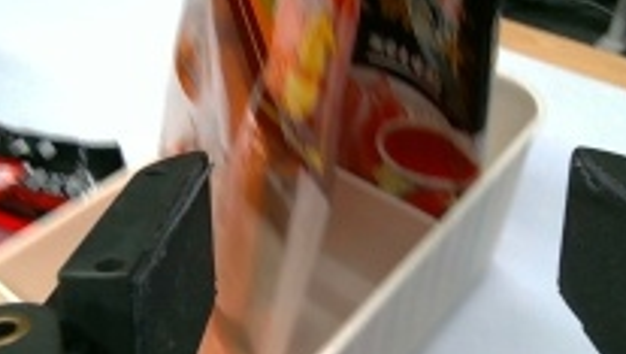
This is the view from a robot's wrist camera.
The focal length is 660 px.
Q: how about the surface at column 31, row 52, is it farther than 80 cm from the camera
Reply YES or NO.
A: NO
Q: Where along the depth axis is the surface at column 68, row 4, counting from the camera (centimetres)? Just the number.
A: 52.6
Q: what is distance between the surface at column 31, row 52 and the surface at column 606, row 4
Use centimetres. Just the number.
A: 183.1
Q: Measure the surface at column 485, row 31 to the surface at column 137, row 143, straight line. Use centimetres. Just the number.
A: 25.0
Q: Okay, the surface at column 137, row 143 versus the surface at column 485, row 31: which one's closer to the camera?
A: surface at column 485, row 31
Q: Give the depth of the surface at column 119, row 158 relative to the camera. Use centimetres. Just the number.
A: 34.9
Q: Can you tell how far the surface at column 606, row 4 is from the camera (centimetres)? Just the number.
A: 189.7
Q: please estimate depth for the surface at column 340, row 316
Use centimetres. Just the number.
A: 29.5
